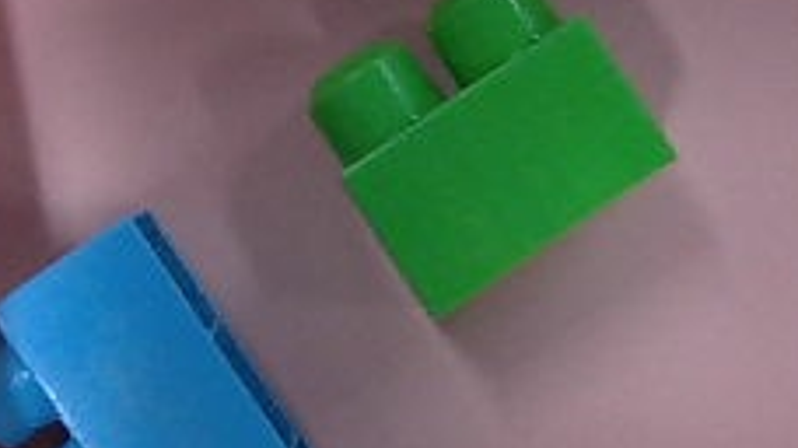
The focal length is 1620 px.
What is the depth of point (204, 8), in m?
0.40
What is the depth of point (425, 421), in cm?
39.7
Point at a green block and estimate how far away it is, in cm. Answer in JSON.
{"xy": [470, 180], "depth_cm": 36.0}
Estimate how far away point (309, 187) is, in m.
0.40
